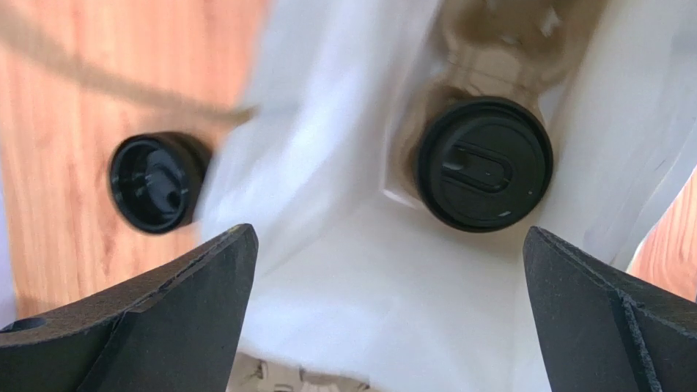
<question>Estimate the distance that separates the point at [41, 220] and the takeout coffee at [484, 164].</question>
<answer>50.4 cm</answer>
<question>Pick the nearer of the takeout coffee at [484, 164] and the point at [82, 33].</question>
<answer>the takeout coffee at [484, 164]</answer>
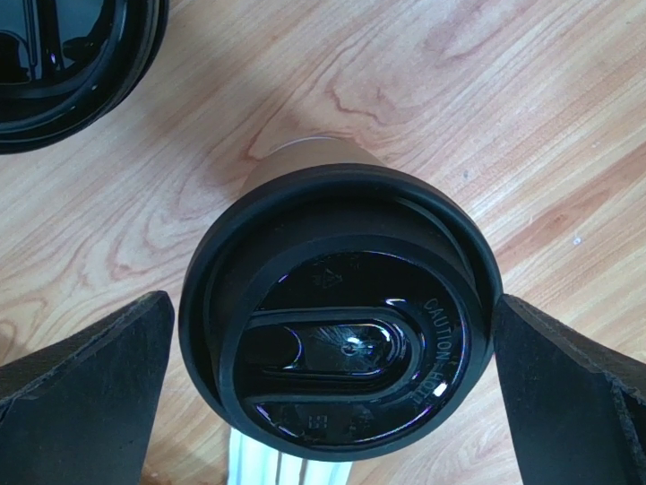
<question>Estimate the distance that separates the takeout coffee at [340, 312] and the point at [236, 238].</question>
<answer>3.1 cm</answer>
<question>Pick the nearer of the takeout coffee at [340, 312] and the point at [539, 477].</question>
<answer>the point at [539, 477]</answer>
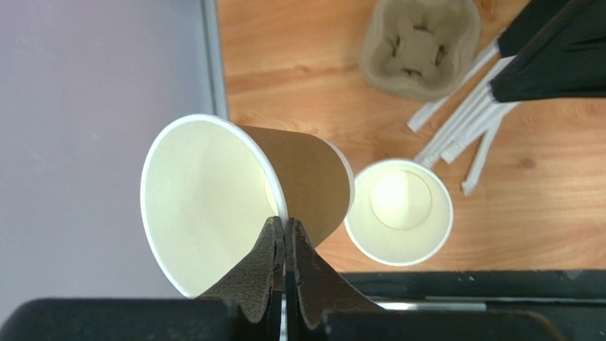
<question>Estimate the distance that separates the point at [537, 249] and the paper cup at [206, 201].</question>
<answer>38.0 cm</answer>
<question>Pick the nearer of the paper cup at [206, 201] and the point at [588, 111].</question>
<answer>the paper cup at [206, 201]</answer>
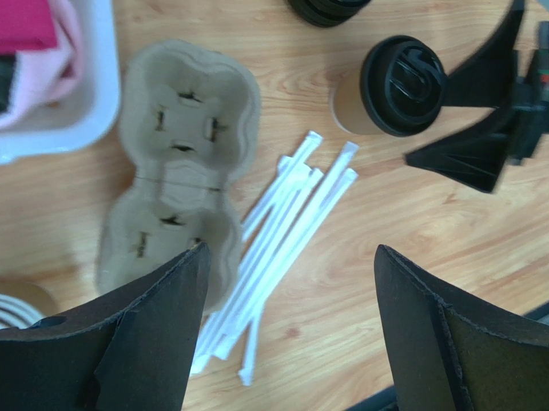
<question>Estimate the distance that separates the black lid at [401, 85] and the pulp cup carrier at [180, 162].</question>
<answer>19.4 cm</answer>
<question>Pick the nearer of the point at [391, 344] and the black lid at [401, 85].</question>
<answer>the point at [391, 344]</answer>
